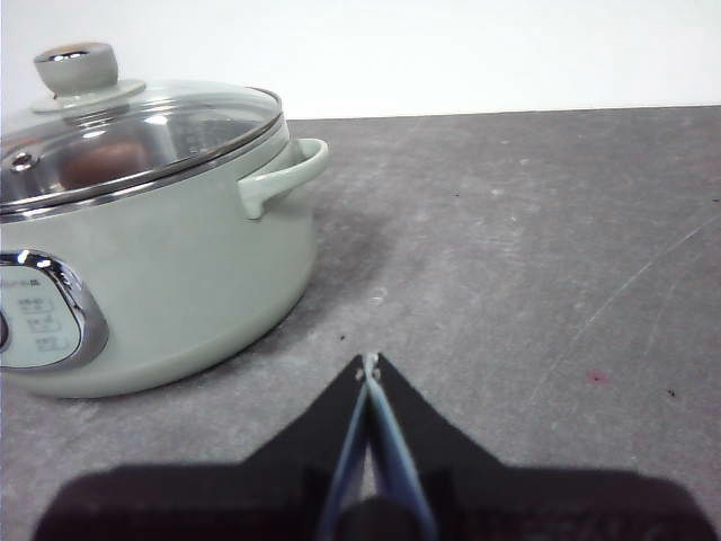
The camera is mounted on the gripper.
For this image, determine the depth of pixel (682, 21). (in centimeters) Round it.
About 61 cm.
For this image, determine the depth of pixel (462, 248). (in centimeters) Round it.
About 43 cm.
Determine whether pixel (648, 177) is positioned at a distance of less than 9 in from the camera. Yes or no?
No.
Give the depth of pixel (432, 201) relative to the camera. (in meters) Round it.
About 0.52 m.
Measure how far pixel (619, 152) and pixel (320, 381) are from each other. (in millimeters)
About 432 mm.
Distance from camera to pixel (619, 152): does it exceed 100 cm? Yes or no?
No.
